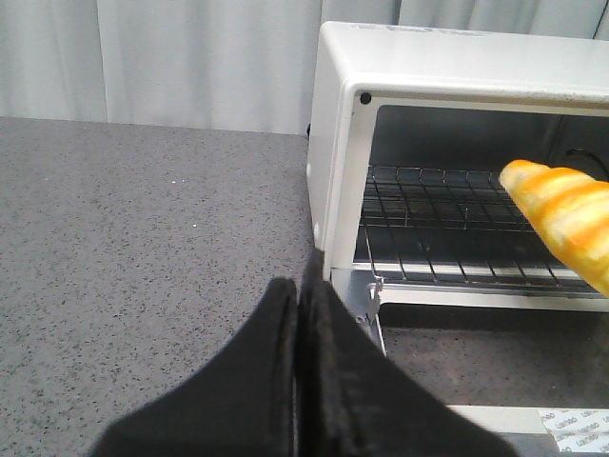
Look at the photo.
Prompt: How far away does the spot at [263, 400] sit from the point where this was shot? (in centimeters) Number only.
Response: 6.4

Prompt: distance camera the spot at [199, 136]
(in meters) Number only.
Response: 0.716

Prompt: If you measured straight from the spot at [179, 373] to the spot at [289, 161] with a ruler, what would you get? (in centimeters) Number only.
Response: 37.9

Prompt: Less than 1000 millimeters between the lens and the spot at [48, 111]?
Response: yes

